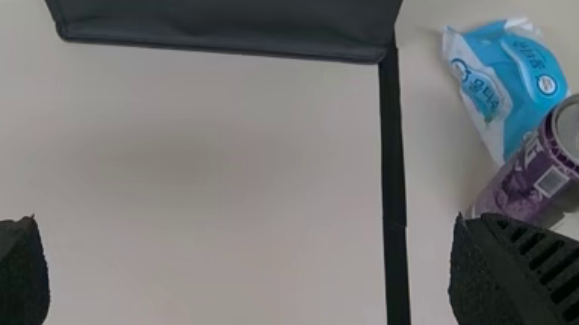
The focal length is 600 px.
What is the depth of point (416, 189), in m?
0.48
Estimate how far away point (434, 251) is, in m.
0.46
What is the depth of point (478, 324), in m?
0.10
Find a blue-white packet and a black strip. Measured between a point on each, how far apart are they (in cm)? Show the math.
Blue-white packet: at (510, 77), depth ≈ 47.2 cm
Black strip: at (392, 145), depth ≈ 49.9 cm
Offset in the image plane ≈ 10.4 cm
Depth offset = 49.9 − 47.2 = 2.7 cm
Straight-line distance = √(offset in the image plane² + depth offset²) = √(10.4² + 2.7²) = 10.7 cm
